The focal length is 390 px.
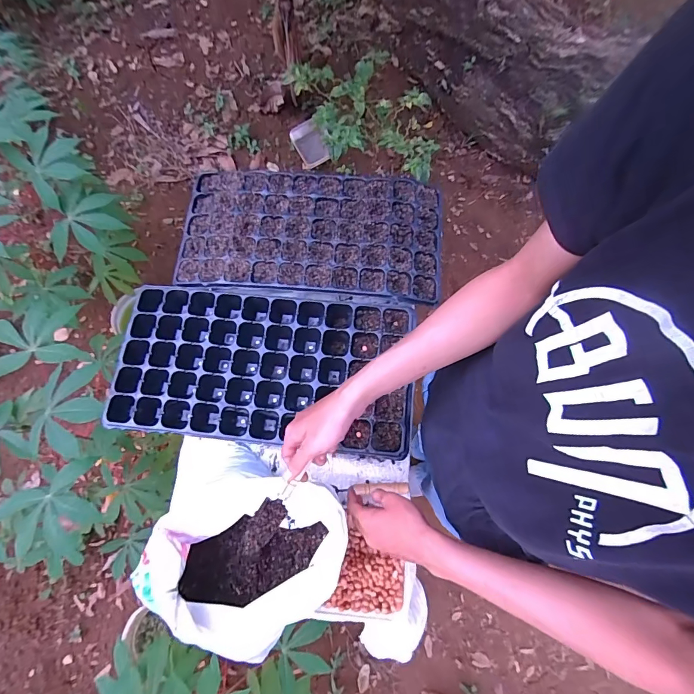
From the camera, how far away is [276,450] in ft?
2.25

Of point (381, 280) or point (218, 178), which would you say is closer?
point (381, 280)

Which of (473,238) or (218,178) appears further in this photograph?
(473,238)

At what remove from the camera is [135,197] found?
1.60 m

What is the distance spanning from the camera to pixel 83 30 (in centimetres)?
185.7

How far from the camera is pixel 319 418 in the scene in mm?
462

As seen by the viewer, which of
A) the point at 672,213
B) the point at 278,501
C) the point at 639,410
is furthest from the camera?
the point at 278,501

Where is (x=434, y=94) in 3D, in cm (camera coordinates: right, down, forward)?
(43.0, -124.0, 193.9)

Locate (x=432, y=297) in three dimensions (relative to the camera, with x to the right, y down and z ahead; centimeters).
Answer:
(16.5, -9.6, 76.0)

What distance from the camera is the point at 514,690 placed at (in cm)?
117.5

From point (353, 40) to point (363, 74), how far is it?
3.174 feet

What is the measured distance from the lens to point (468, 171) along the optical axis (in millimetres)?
1959

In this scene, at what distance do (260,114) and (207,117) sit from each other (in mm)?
236

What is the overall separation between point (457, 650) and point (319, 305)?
1.19 metres

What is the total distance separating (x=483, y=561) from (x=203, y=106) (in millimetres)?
2084

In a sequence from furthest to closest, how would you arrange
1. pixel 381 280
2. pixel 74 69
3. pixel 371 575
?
pixel 74 69 → pixel 381 280 → pixel 371 575

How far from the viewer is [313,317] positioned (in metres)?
0.77

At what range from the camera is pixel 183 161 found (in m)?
1.75

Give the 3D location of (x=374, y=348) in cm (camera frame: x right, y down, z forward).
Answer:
(5.0, 0.3, 70.8)

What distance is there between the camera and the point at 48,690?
3.694 ft

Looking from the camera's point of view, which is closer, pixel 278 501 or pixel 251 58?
pixel 278 501

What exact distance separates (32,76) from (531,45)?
211.5 centimetres

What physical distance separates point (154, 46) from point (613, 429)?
2.48m
